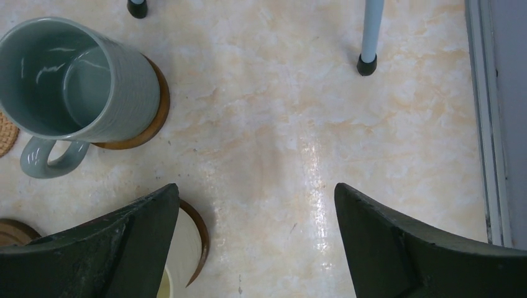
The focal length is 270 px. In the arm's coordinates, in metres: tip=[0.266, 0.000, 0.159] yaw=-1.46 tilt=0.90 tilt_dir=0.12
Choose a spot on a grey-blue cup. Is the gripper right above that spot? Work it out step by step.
Grey-blue cup: pixel (79, 85)
Going straight down, the gripper lands at: (260, 173)
Offset right in the image ≈ -0.185 m
Offset up in the image ≈ 0.091 m
Image right, in the arm's axes = (cos(yaw), sin(yaw)) = (cos(-1.46), sin(-1.46)) = (0.111, -0.994)
Image up, in the arm's axes = (-sin(yaw), cos(yaw)) = (0.994, 0.111)
Move = offset right × image right + offset up × image up = -0.185 × (0.111, -0.994) + 0.091 × (0.994, 0.111) = (0.070, 0.194) m
New position = tip + move = (0.266, 0.000) + (0.070, 0.194) = (0.336, 0.194) m
Distance to move = √(0.070² + 0.194²) = 0.206 m
Lined up (within 0.02 m)? 0.206 ≥ 0.02, so no
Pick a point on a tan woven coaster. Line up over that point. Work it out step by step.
Tan woven coaster: pixel (8, 139)
Going straight down, the gripper lands at: (260, 173)
Offset right in the image ≈ -0.272 m
Offset up in the image ≈ 0.036 m
Image right, in the arm's axes = (cos(yaw), sin(yaw)) = (cos(-1.46), sin(-1.46)) = (0.111, -0.994)
Image up, in the arm's axes = (-sin(yaw), cos(yaw)) = (0.994, 0.111)
Move = offset right × image right + offset up × image up = -0.272 × (0.111, -0.994) + 0.036 × (0.994, 0.111) = (0.006, 0.274) m
New position = tip + move = (0.266, 0.000) + (0.006, 0.274) = (0.272, 0.274) m
Distance to move = √(0.006² + 0.274²) = 0.274 m
Lined up before the move (within 0.02 m)? 0.274 ≥ 0.02, so no
